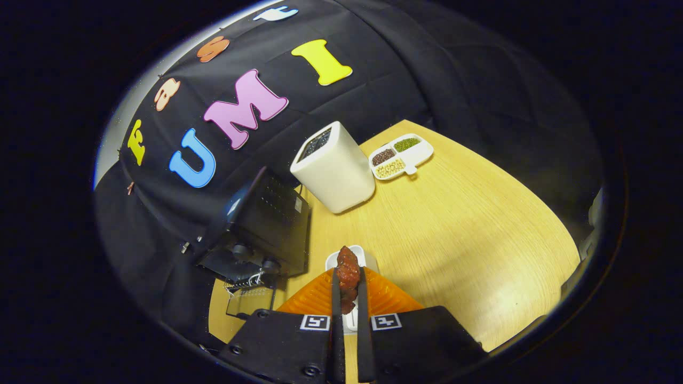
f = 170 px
The distance separating the wooden table located at column 470, row 234 and the small white dish located at column 331, row 262 is roughly 212 millimeters.
How much farther the surface at column 249, row 187 is than the wooden table located at column 470, row 234 from the camera: 126 millimeters.
In the depth comparison of the small white dish located at column 331, row 262 and the surface at column 426, row 274, the closer one is the surface at column 426, row 274.
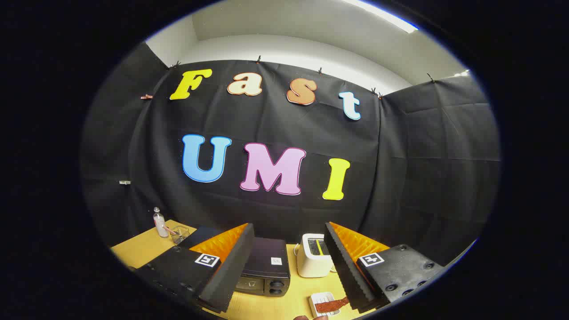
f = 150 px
The distance separating the surface at column 255, row 248 and the surface at column 234, row 99 is roughly 920 millimeters.
How much farther the surface at column 412, row 162 is than the surface at column 342, row 258 from the camera: 690 millimeters.
In the depth comparison of the surface at column 249, row 68 and the surface at column 255, row 248, the closer one is the surface at column 255, row 248.
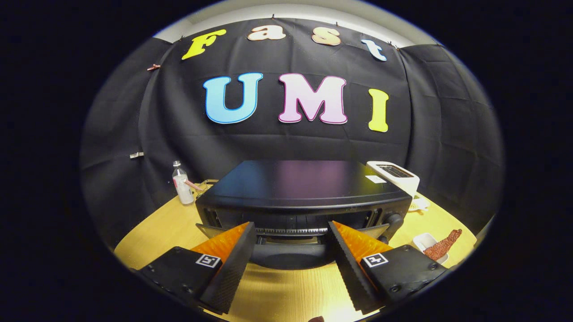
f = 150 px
The distance separating the white toaster located at column 396, row 175 and the surface at column 337, row 205 is roughly 314 millimeters.
How much farther the white toaster located at column 396, row 175 is than the black toaster oven located at column 300, row 185 from the camera: 123 millimeters.
In the depth comparison of the surface at column 365, row 171 and the surface at column 337, row 205, the closer one is the surface at column 337, row 205.
